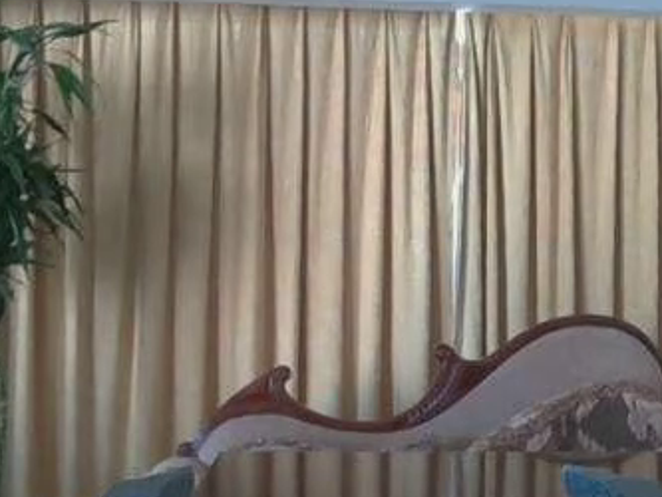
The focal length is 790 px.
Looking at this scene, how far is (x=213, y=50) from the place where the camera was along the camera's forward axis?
128.67 inches

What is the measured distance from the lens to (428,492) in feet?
3.775

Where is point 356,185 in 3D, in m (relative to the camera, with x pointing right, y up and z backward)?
(0.108, 0.254, -3.251)

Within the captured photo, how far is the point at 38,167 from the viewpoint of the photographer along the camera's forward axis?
2559mm

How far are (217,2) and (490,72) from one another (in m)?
1.168

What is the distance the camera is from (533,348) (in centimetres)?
268.6

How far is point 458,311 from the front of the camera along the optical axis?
323.9 centimetres

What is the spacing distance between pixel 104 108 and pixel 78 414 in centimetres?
123.6

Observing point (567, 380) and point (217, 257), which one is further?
point (217, 257)

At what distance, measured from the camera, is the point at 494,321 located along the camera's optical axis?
10.660 feet

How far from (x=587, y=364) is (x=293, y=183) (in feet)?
4.461

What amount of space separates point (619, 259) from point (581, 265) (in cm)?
17.1

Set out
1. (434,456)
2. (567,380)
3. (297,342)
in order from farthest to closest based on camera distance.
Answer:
(297,342) → (567,380) → (434,456)

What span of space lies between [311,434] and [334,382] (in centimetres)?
64.5

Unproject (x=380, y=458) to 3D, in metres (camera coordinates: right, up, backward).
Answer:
(0.091, -0.381, -1.400)

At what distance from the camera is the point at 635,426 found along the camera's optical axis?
2.374 m

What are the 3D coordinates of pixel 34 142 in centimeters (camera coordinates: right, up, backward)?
(-117.7, 42.0, -315.5)

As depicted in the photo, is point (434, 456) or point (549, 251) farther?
point (549, 251)

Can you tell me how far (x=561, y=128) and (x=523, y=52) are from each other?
35.9cm

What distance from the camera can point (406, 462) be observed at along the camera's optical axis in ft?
4.468

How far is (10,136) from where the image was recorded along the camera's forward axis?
8.351 ft

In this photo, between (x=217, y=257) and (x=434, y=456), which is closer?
(x=434, y=456)

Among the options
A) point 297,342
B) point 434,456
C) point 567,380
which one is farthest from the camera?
point 297,342
